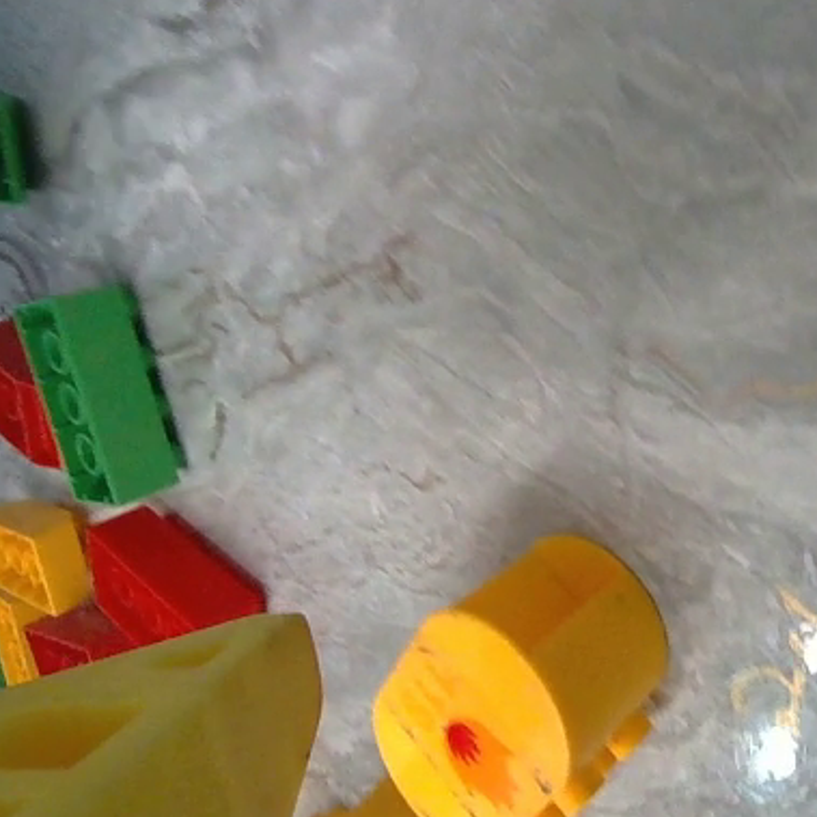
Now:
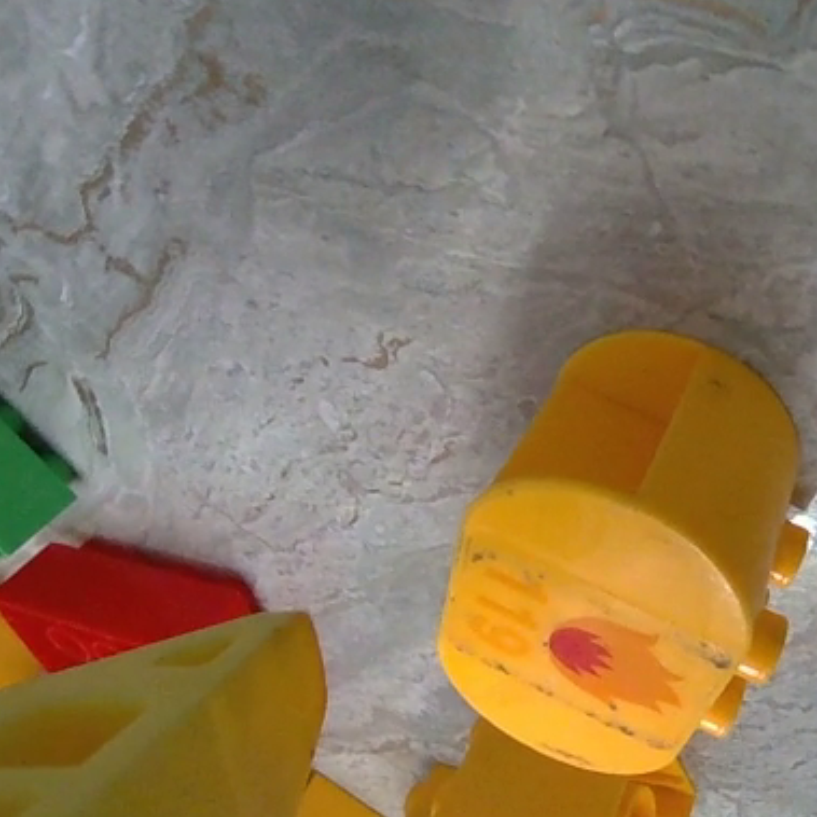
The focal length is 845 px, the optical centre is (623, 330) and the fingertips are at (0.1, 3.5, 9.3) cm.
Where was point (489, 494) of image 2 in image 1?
[445, 613]
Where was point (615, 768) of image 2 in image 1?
out of view
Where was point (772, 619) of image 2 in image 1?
[595, 777]
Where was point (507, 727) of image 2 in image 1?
[400, 785]
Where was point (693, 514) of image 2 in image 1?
[560, 681]
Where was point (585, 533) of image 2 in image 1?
[492, 663]
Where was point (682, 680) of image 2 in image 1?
[519, 791]
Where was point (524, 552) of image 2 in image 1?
[452, 659]
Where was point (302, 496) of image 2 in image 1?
[333, 551]
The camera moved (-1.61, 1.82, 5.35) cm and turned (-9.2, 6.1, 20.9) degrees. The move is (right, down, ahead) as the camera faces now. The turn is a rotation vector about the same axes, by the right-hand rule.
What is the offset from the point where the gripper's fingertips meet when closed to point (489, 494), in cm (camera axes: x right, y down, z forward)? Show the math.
Match in image 1: (445, 613)
Lens distortion: small
Without the rotation = (445, 613) rotated by (9.2, -6.1, -20.9) degrees = (448, 535)
Shift in x = 448 - 489 = -41 px
Pixels from centre = 448 - 623 = -175 px
Depth = (focal length * move right - pixels from centre * move ahead) / shift = (845 * (-1.61) - (-175) * 5.35) / (-41) = (-1360.45 - (-936.25)) / (-41) = -424.2 / (-41) = 10.3 cm
Right of the camera = (x - centre x) * depth / focal length = (489 - 623) * 10.3 / 845 = -1.6 cm
Down from the camera = (y - centre y) * depth / focal length = (494 - 330) * 10.3 / 845 = 2.0 cm
From the fingertips = (right, down, depth) - fingertips = (-1.6, 2.0, 10.3) - (0.1, 3.5, 9.3) = (-1.7, -1.5, 1.0) cm
If I closed now, would that point be between the fingertips? no
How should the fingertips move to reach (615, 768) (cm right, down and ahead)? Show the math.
Match in image 1: out of view, so can't triangulate
Estimated depth ≈ 12.4 cm
Right of the camera = (x - centre x) * depth / focal length = (615 - 623) * 12.4 / 845 = -0.1 cm
Down from the camera = (y - centre y) * depth / focal length = (768 - 330) * 12.4 / 845 = 6.4 cm
From the fingertips = (right, down, depth) - fingertips = (-0.1, 6.4, 12.4) - (0.1, 3.5, 9.3) = (-0.2, 2.9, 3.1) cm
If I closed now, would that point be between the fingertips? no
